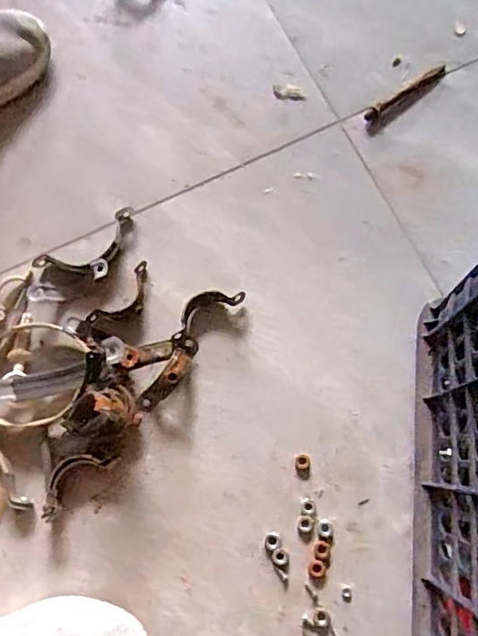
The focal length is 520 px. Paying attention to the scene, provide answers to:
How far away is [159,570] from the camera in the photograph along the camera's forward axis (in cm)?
45.2

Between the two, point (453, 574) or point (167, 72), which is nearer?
point (453, 574)

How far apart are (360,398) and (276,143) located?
289mm

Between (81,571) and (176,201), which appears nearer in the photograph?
(81,571)

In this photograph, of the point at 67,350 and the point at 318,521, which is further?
the point at 67,350

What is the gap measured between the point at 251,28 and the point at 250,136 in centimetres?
12.4

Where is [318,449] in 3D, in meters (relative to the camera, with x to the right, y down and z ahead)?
(0.074, 0.123, 0.478)

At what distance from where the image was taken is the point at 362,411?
1.607 feet

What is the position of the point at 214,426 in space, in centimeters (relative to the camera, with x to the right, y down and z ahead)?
(-2.3, 10.3, 48.5)

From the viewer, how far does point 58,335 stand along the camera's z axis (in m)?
0.503

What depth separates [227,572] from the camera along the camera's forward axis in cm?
44.8

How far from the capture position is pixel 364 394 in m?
0.496

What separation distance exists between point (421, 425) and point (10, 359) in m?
0.392

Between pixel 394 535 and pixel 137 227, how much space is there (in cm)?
38.4

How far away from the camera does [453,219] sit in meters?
0.545

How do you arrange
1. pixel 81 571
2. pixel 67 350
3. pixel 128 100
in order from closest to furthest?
1. pixel 81 571
2. pixel 67 350
3. pixel 128 100

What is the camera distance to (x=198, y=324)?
0.500 meters

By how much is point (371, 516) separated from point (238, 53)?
493mm

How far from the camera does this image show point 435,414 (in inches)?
18.05

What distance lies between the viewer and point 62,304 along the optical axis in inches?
20.06

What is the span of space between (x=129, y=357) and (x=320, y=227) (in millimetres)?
240

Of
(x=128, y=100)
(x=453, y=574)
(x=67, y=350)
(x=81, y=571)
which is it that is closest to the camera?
(x=453, y=574)

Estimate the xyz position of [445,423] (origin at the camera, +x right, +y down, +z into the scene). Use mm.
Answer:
(173, 88, 433)
